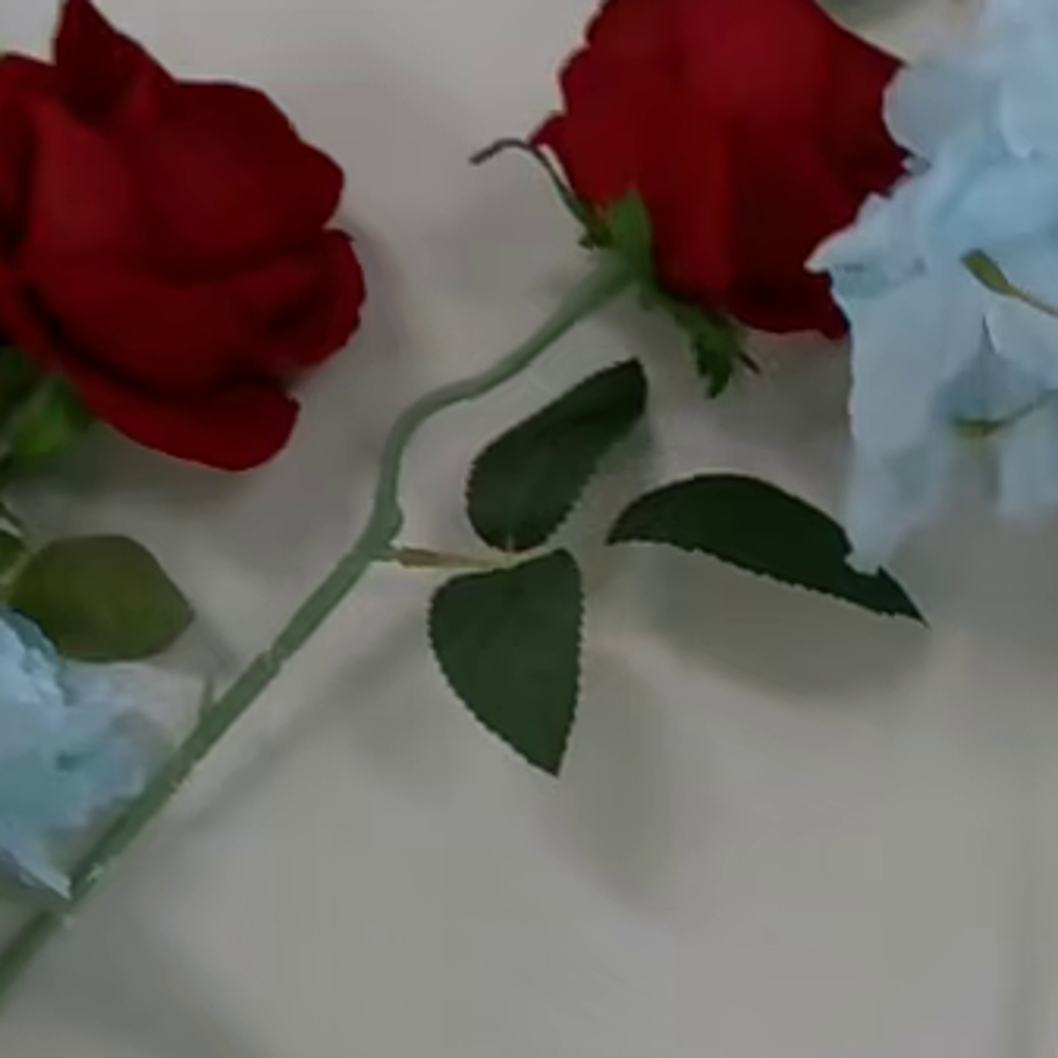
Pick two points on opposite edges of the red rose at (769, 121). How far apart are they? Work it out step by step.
Physical size ≈ 5.6 cm
Edges: (650, 244), (854, 35)
Size in the image = √((854 − 650)² + (244 − 35)²) = 292 px
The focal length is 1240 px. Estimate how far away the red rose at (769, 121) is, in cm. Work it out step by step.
Depth = focal length × physical size / size in the image = 1240 × 5.6 / 292 = 23.8 cm
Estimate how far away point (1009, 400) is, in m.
0.248
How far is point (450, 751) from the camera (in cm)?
29.1
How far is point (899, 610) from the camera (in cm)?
26.4
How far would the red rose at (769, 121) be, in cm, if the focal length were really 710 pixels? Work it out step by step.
Depth = focal length × physical size / size in the image = 710 × 5.6 / 292 = 13.6 cm
